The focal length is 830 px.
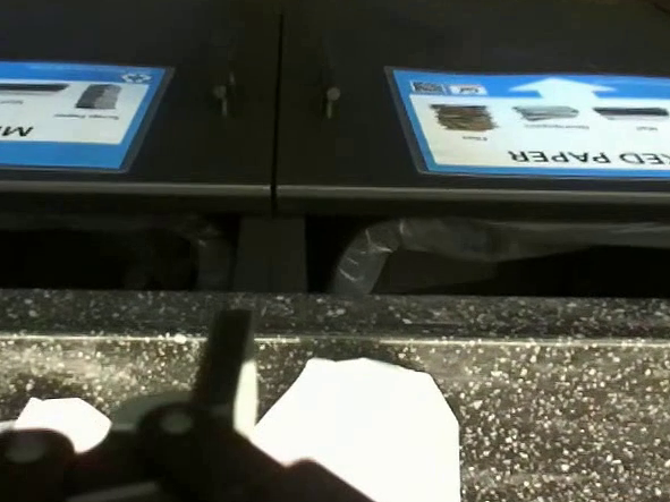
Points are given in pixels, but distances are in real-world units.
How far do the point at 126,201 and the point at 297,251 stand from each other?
0.113 metres

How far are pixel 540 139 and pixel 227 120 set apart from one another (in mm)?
222

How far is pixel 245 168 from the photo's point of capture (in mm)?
522

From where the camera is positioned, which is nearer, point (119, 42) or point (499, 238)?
point (499, 238)

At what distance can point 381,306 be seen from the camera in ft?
1.186

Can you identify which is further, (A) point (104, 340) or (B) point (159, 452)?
(A) point (104, 340)

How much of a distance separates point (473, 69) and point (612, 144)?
18.3cm

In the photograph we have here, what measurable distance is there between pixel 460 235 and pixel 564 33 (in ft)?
1.395

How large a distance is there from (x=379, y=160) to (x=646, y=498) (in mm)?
256

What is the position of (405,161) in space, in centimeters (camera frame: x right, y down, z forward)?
(4.6, -5.9, 54.3)

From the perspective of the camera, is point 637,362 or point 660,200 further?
point 660,200

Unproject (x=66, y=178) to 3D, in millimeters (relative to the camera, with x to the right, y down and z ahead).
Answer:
(-163, -44, 501)

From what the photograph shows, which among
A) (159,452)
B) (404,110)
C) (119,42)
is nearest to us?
(159,452)

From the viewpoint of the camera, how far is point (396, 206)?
50.9cm

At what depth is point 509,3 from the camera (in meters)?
0.968

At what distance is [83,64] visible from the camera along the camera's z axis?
69.4cm

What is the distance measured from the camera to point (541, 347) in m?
0.350

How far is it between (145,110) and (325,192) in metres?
0.177

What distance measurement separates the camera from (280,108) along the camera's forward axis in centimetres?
61.9

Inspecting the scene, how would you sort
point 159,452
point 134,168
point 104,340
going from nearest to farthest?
point 159,452 → point 104,340 → point 134,168

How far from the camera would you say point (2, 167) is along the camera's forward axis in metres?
0.510

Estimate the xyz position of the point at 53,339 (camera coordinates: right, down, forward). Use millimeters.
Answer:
(-116, 36, 343)

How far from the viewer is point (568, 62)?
2.500 ft
